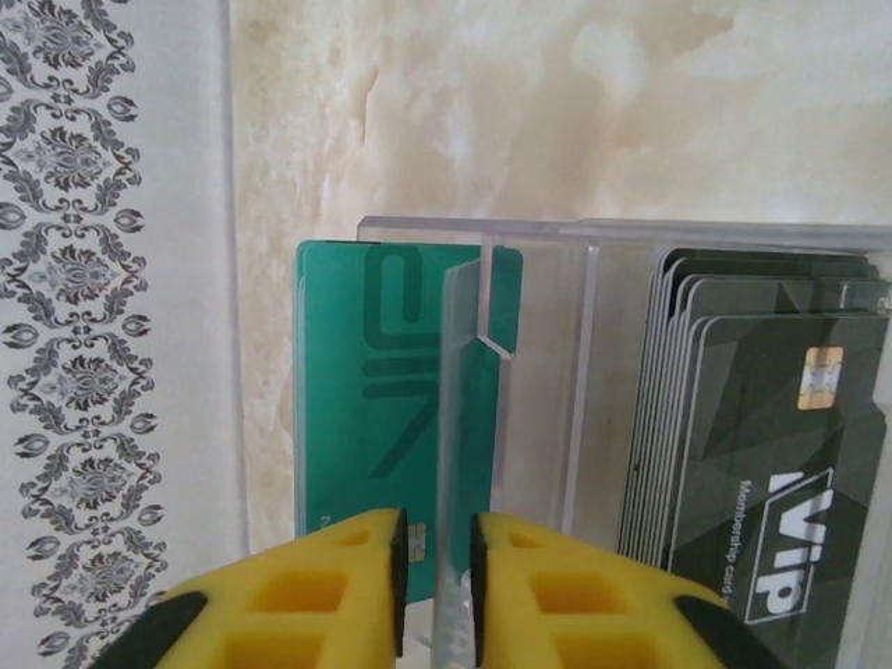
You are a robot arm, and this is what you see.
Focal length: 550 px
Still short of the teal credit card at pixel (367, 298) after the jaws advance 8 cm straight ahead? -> No.
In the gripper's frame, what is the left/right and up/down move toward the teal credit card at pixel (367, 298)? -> 1.6 cm to the left; 2.7 cm up.
